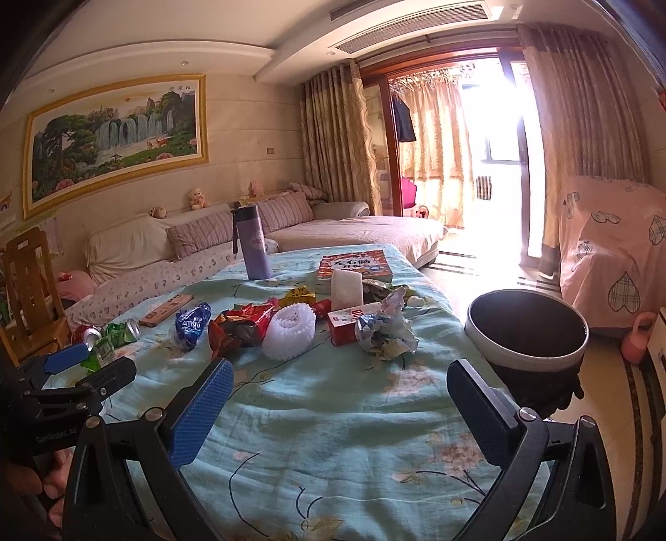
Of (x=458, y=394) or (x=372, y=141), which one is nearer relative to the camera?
(x=458, y=394)

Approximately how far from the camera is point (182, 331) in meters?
0.36

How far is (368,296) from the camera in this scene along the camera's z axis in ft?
1.54

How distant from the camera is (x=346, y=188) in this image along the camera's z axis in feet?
8.99

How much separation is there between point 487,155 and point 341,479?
3.88m

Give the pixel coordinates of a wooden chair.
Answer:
(31, 291)

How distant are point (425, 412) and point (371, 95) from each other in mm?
3197

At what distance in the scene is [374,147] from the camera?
265.2 centimetres

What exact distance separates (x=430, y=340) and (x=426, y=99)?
400.0 cm

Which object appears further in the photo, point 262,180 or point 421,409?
point 262,180

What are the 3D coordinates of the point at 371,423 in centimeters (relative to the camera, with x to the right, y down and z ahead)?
(3.1, 13.0, 21.7)

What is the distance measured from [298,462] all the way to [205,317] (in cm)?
33.4

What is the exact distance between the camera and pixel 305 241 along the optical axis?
181.9 cm

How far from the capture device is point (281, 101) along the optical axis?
8.397 ft

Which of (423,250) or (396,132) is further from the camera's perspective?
(396,132)

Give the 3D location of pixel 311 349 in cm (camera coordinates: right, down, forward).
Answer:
(-3.9, 9.0, 35.4)

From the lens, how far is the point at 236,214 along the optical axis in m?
0.58

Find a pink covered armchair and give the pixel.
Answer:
(612, 250)

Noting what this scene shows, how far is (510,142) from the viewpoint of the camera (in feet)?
7.90
